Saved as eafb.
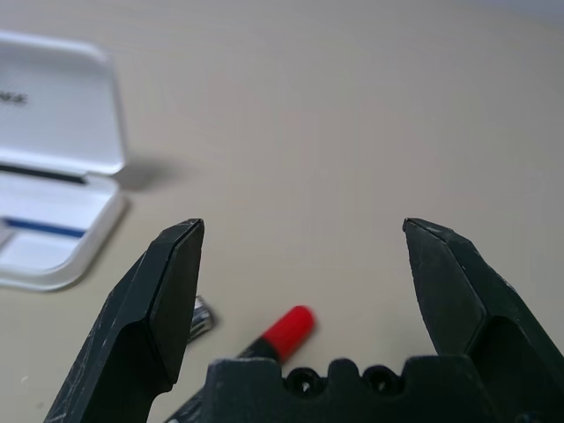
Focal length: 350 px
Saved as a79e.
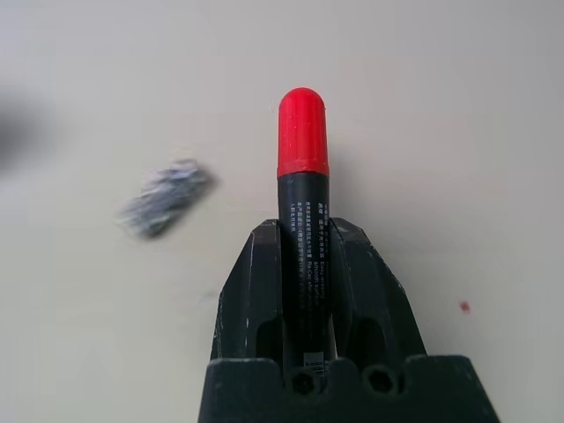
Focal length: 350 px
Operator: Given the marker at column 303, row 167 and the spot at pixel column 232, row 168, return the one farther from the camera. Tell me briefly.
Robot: The spot at pixel column 232, row 168 is the more distant one.
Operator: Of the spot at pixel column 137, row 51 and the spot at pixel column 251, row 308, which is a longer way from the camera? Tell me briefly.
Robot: Probably the spot at pixel column 137, row 51.
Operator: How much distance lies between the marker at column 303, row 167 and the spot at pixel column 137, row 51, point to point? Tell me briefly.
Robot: I'd say 15.9 centimeters.
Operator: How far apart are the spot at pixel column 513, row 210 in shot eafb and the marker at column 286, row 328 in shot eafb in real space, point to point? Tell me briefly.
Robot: My estimate is 24.0 centimeters.
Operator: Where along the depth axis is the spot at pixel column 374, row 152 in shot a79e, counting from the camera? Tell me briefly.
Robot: 20.7 centimeters from the camera.
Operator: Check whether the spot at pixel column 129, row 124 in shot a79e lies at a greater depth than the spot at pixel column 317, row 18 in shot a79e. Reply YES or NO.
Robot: NO
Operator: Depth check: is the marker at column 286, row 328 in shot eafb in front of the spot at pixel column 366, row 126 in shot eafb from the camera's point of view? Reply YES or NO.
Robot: YES
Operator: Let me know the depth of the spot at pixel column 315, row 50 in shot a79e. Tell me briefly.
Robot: 22.4 centimeters or so.
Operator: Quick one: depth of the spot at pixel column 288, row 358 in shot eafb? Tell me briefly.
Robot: About 18.9 centimeters.
